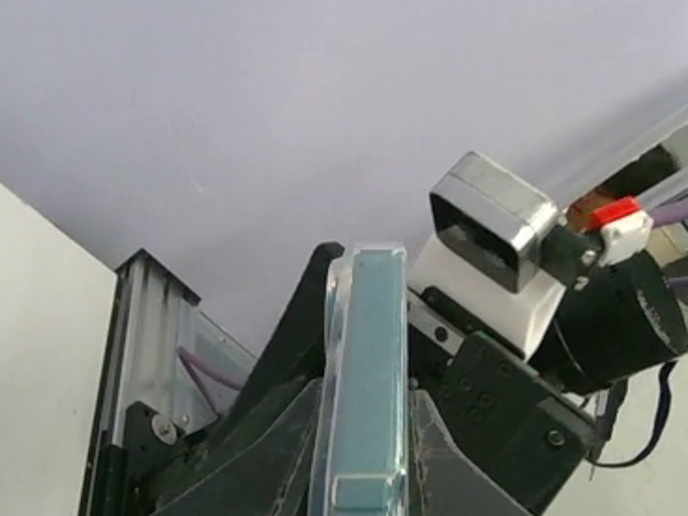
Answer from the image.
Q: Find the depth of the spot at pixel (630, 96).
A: About 84.1 centimeters
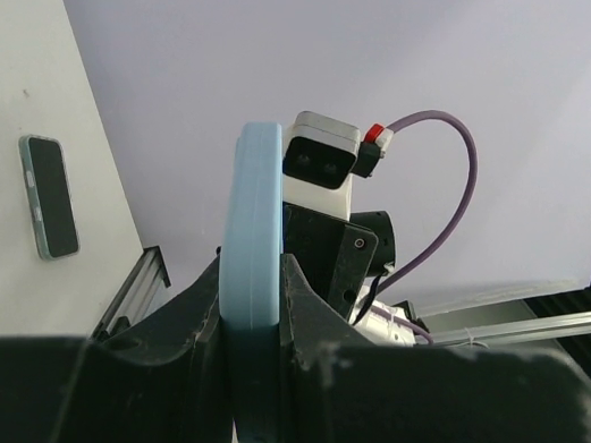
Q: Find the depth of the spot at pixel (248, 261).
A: About 9.5 centimeters
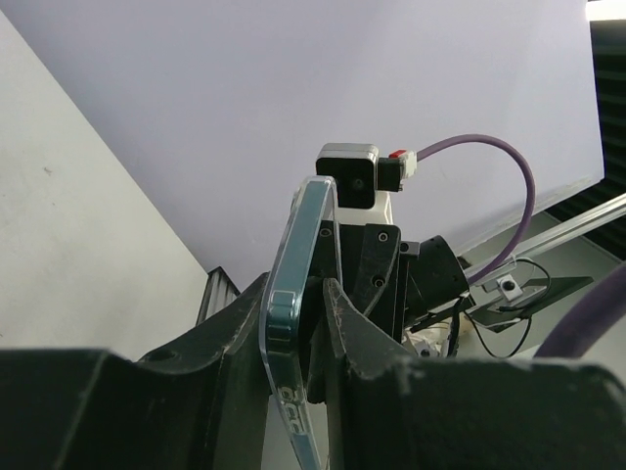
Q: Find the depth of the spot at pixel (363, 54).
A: About 71.6 centimeters
